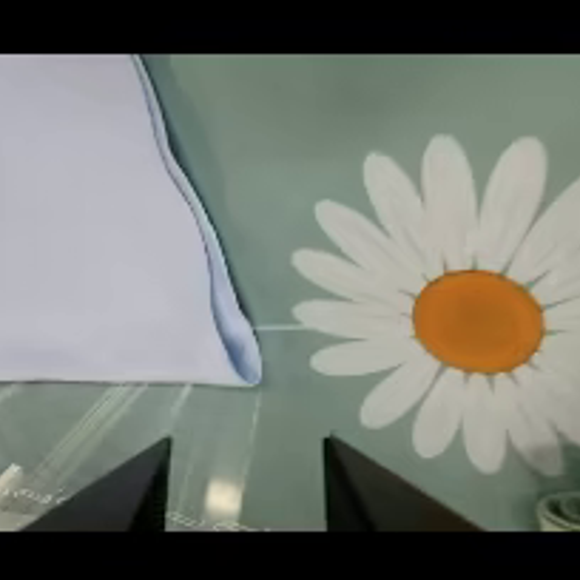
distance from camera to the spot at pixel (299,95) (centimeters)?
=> About 19.4 cm
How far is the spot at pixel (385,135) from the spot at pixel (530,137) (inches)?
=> About 1.5 in
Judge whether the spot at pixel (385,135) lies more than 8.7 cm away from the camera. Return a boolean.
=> True
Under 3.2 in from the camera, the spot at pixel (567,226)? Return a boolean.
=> False
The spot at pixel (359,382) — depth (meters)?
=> About 0.235 m
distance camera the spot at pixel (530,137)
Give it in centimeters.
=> About 17.8 cm
